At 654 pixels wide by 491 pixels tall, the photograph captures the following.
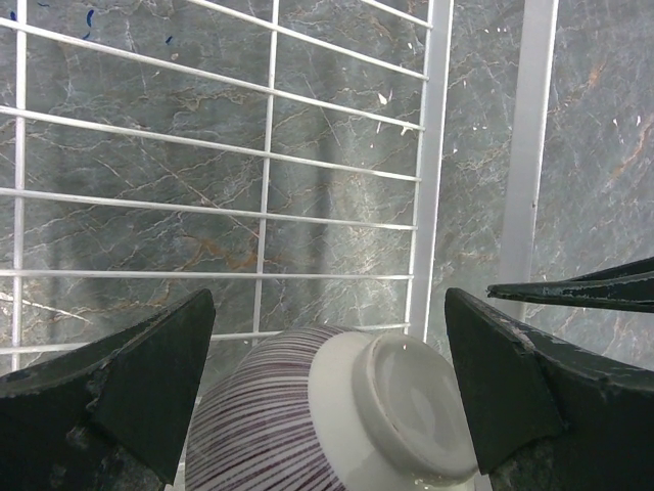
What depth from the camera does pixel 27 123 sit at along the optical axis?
0.161 m

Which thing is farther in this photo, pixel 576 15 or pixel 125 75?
pixel 576 15

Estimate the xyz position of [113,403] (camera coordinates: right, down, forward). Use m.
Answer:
(-0.045, 0.033, 0.082)

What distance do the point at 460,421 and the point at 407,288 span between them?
154 mm

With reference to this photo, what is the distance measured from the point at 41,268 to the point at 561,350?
193mm

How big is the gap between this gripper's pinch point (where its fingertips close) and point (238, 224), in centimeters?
8.3

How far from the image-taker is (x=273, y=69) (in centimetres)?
21.1

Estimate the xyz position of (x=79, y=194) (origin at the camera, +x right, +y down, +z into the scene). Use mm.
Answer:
(-111, -22, 173)

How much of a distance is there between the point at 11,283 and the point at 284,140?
0.141m

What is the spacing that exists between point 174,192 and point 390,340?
12.9 cm

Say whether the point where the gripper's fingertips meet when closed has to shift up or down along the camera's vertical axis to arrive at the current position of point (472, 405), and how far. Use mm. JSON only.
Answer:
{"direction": "down", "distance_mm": 29}

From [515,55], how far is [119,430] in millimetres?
346

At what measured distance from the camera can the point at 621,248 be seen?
16.45 inches

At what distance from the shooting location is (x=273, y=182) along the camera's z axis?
0.217 meters

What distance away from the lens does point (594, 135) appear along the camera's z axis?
372 mm

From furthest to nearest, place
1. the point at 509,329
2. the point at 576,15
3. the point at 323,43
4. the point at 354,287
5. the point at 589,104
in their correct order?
the point at 589,104, the point at 576,15, the point at 354,287, the point at 323,43, the point at 509,329

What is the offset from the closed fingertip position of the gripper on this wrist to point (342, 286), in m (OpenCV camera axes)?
(0.008, 0.007, 0.097)

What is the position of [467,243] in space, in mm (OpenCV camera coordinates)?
(100, -1, 298)

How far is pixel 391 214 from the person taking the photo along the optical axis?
260 mm

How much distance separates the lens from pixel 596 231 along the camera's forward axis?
38.9 cm

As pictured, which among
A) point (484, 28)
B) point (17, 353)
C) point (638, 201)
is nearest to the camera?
point (17, 353)

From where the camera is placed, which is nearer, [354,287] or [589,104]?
[354,287]

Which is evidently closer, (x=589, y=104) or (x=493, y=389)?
(x=493, y=389)

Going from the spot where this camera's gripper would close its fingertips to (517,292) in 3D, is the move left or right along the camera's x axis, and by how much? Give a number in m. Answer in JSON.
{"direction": "right", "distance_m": 0.069}

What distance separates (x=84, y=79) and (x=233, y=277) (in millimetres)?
112

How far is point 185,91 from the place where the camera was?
191mm

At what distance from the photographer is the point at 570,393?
69 millimetres
